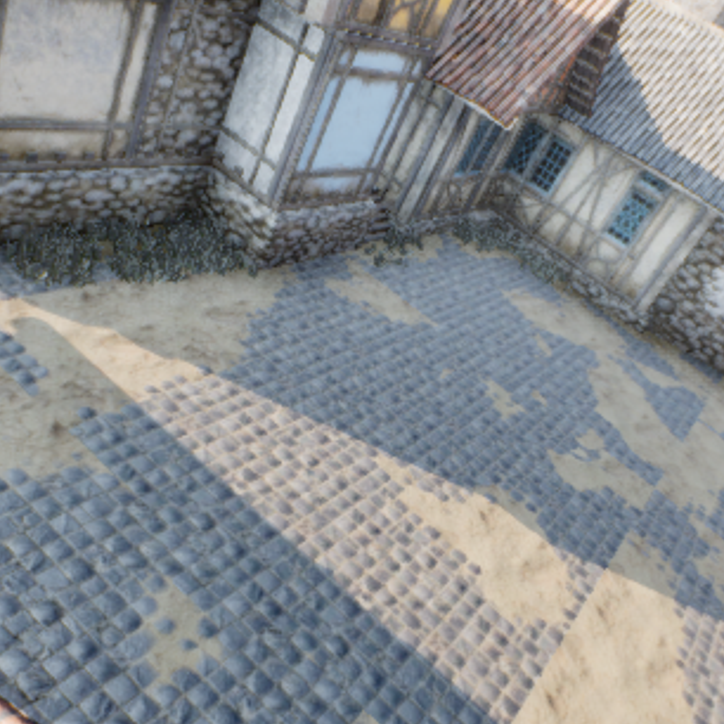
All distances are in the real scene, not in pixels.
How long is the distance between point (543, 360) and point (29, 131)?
1008cm

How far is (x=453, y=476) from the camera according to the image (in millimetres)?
10912

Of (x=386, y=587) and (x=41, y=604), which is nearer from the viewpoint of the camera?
(x=41, y=604)

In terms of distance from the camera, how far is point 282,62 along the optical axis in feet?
41.0

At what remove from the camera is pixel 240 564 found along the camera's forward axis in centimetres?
794

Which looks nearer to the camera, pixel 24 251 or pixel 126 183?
pixel 24 251

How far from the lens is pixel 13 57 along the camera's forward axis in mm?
9676

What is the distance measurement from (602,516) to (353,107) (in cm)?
793

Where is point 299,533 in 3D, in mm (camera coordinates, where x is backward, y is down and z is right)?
(-8684, 2038, -731)

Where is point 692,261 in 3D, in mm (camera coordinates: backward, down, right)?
(-19020, -2388, 8193)

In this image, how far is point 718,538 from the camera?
12.7m

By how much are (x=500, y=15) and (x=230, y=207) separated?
7.26m

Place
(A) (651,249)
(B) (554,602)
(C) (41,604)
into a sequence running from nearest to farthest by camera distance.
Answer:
1. (C) (41,604)
2. (B) (554,602)
3. (A) (651,249)

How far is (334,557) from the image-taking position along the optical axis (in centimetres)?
860

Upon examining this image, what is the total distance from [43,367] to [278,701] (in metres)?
4.94

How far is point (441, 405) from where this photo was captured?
12399 mm

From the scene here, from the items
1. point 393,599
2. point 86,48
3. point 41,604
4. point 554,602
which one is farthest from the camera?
point 86,48

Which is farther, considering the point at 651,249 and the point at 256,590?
the point at 651,249

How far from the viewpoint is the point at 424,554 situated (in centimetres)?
928

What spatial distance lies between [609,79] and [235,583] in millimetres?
16505

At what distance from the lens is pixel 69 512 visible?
7595mm

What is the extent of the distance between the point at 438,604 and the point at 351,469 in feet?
7.32

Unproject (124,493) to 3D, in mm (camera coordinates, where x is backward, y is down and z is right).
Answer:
(-8091, 1453, -2563)
